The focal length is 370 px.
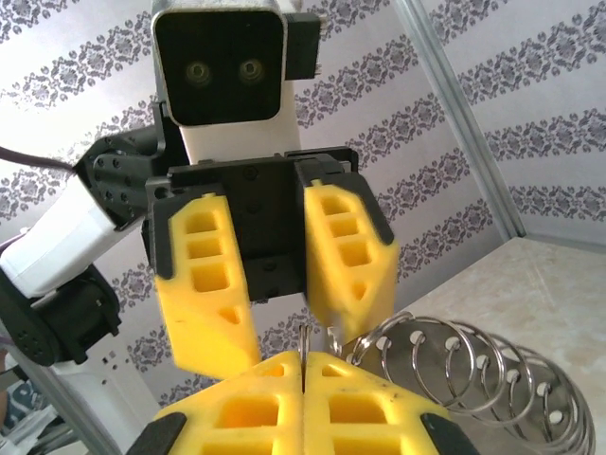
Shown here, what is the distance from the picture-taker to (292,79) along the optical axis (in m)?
0.15

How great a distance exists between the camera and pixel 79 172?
275 millimetres

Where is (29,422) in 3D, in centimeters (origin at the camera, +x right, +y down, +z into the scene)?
(-97.1, 67.7, 131.0)

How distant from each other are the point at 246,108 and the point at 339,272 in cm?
7.9

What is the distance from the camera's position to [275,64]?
5.50 inches

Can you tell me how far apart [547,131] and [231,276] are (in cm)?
72.8

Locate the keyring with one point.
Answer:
(304,343)

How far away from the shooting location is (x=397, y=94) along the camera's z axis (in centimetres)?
80.3

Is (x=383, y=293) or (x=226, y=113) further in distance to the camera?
(x=226, y=113)

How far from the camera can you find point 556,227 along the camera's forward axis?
759 millimetres

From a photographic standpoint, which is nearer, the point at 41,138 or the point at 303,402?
the point at 303,402

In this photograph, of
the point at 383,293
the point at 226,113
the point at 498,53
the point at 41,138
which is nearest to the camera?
the point at 383,293

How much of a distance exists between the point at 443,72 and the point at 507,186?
0.29m

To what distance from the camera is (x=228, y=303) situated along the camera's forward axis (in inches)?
4.19

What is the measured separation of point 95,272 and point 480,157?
2.572 ft

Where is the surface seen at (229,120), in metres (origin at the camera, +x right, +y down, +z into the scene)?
(-0.030, -0.046, 0.154)

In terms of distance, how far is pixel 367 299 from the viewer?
0.368 feet

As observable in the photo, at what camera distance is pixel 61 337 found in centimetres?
38.9
